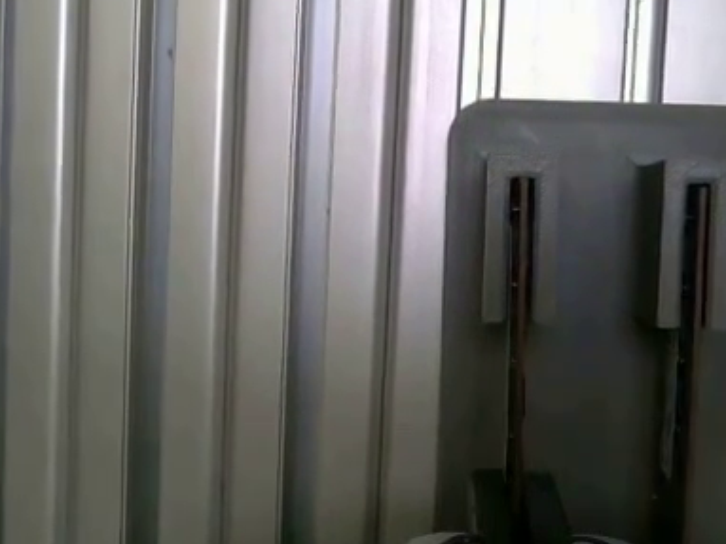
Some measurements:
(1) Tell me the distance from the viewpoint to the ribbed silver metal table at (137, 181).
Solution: Maybe 19.2 centimetres.
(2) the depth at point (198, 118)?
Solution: 18.9 centimetres or so.
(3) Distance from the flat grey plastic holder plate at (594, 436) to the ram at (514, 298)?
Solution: I'd say 3.9 centimetres.
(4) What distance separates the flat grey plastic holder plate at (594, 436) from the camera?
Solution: Close to 17.1 centimetres.
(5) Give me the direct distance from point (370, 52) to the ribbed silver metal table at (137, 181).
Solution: My estimate is 6.6 centimetres.
